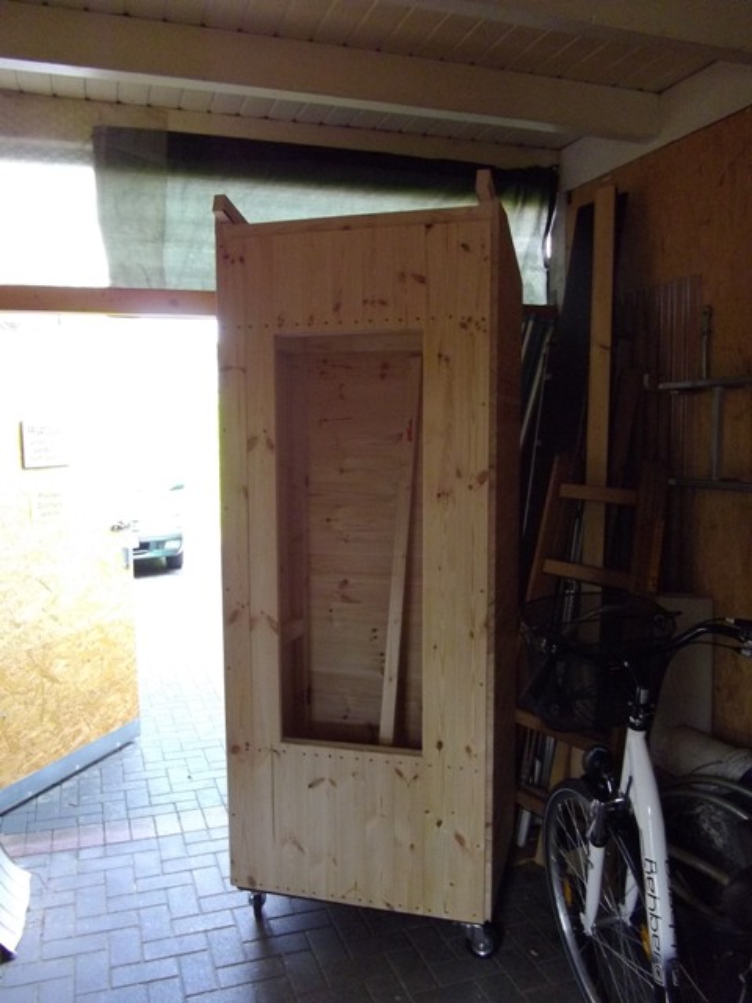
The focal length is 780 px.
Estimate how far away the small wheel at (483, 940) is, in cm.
246.0
